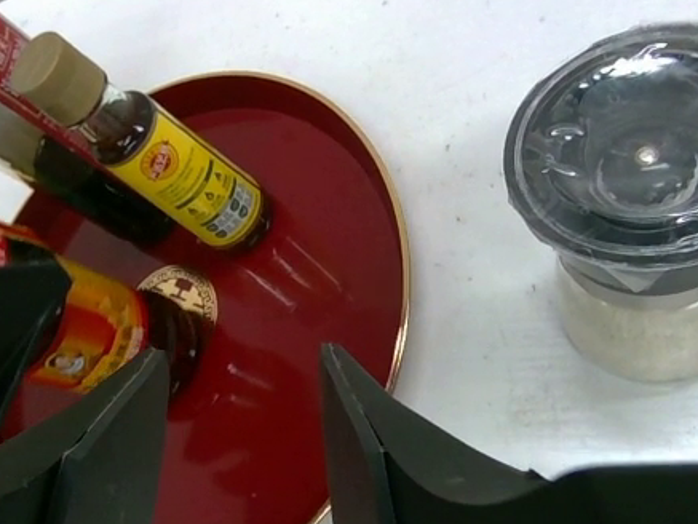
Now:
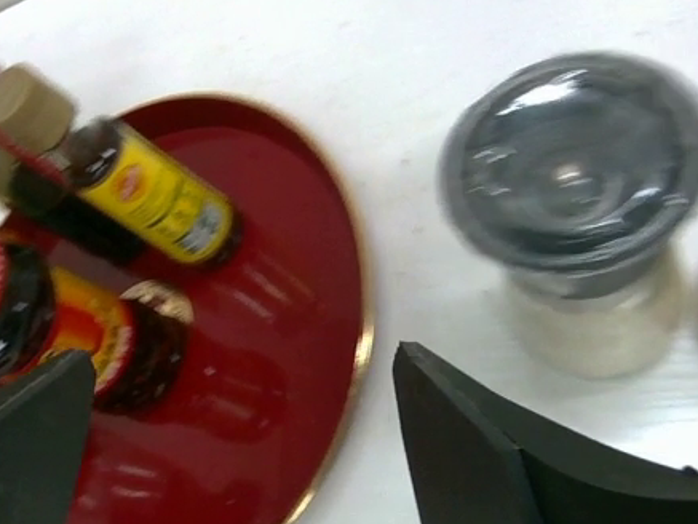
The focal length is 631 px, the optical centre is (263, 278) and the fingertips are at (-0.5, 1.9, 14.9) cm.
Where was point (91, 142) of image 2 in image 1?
[123, 115]
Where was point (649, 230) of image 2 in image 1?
out of view
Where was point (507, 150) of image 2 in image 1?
[582, 128]
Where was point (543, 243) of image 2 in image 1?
[616, 232]
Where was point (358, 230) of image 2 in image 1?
[400, 219]
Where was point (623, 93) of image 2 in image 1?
out of view
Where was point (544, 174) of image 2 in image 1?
[624, 156]
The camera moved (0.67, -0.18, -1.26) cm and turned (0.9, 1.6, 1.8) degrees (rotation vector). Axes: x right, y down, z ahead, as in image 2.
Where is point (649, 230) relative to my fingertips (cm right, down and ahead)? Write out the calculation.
In image 1: out of view, so can't triangulate
Estimated depth ≈ 14.5 cm
Right of the camera = (x - centre x) * depth / focal length = (649 - 263) * 14.5 / 631 = 8.9 cm
Down from the camera = (y - centre y) * depth / focal length = (230 - 278) * 14.5 / 631 = -1.1 cm
Offset = (right, down, depth) - fingertips = (8.9, -1.1, 14.5) - (-0.5, 1.9, 14.9) = (9.4, -3.0, -0.4) cm
Between the fingers? no
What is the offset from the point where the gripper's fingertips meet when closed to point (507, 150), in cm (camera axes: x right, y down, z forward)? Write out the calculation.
In image 1: (582, 128)
Lens distortion: small
Without the rotation = (582, 128) rotated by (-0.9, -1.6, -1.8) degrees = (554, 131)
Disparity in x = 554 - 507 = 47 px
Pixels from centre = 554 - 263 = 291 px
Depth = (focal length * move right - pixels from centre * move ahead) / disparity = (631 * 0.67 - 291 * (-1.26)) / 47 = (422.77 - (-366.66)) / 47 = 789.43 / 47 = 16.8 cm
Right of the camera = (x - centre x) * depth / focal length = (507 - 263) * 16.8 / 631 = 6.5 cm
Down from the camera = (y - centre y) * depth / focal length = (150 - 278) * 16.8 / 631 = -3.4 cm
Offset = (right, down, depth) - fingertips = (6.5, -3.4, 16.8) - (-0.5, 1.9, 14.9) = (7.0, -5.3, 1.9) cm
Between the fingers? no
